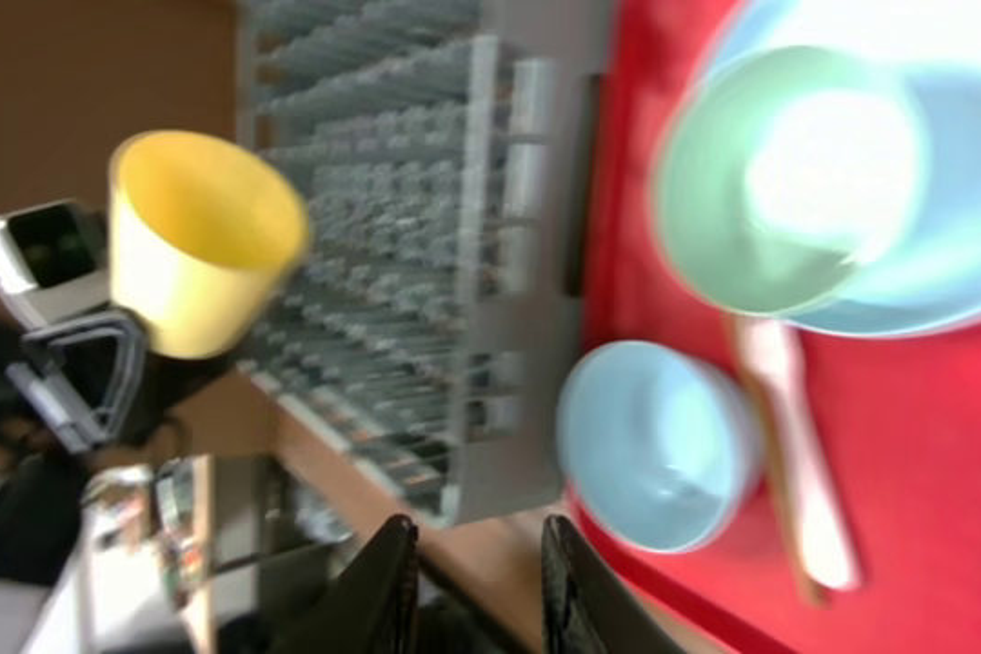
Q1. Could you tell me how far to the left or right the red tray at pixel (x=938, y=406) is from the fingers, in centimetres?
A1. right 20.4 cm

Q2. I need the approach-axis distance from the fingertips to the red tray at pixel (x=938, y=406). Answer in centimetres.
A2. 15.1 cm

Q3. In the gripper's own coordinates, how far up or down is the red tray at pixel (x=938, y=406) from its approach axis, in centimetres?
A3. down 6.9 cm

